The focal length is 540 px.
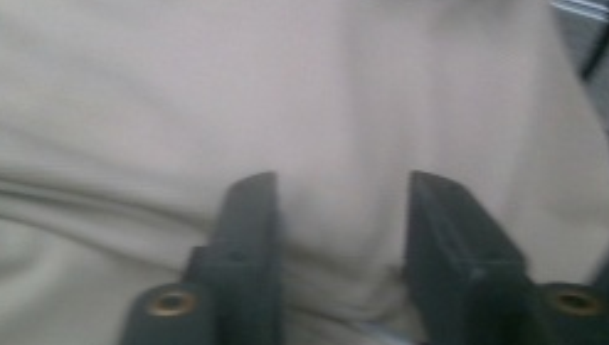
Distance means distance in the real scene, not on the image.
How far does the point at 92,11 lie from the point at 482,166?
0.340ft

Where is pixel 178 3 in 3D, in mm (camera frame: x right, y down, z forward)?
(-34, -46, 146)

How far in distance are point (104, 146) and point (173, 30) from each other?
0.045m

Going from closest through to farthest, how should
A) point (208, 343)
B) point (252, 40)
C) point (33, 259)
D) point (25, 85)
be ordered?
1. point (208, 343)
2. point (33, 259)
3. point (25, 85)
4. point (252, 40)

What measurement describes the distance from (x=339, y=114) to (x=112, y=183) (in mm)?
50

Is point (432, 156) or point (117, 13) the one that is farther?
point (117, 13)

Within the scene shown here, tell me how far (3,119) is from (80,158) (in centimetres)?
2.0

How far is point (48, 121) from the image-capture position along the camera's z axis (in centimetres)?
10.7

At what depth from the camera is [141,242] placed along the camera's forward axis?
0.097 metres

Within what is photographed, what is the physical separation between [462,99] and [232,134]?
5.5 cm

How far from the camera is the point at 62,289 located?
0.302ft

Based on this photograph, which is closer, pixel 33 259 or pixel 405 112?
pixel 33 259

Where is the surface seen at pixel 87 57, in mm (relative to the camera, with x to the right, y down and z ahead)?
(-51, -27, 125)

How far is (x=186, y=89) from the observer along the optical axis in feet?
0.398

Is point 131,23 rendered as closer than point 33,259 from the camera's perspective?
No

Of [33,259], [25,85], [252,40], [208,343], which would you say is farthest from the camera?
[252,40]

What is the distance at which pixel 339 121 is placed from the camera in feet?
0.384

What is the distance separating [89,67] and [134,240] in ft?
0.158

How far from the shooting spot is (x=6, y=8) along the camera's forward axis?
0.431 ft

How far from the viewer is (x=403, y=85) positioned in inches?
5.10

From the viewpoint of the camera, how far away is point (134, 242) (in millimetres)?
96

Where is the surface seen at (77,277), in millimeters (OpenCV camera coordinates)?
(-40, 19, 93)

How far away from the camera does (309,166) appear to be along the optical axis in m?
0.108
